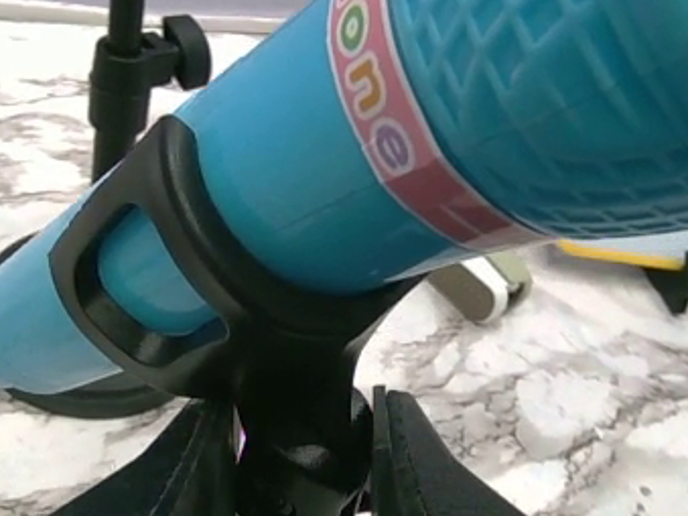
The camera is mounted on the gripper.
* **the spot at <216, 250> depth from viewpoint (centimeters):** 9.9
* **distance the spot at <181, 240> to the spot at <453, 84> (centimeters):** 4.2
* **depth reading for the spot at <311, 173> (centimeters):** 9.1
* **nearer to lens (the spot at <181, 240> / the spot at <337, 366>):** spot at <181, 240>
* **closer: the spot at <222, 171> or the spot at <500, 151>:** spot at <500, 151>
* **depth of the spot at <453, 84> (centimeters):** 7.5
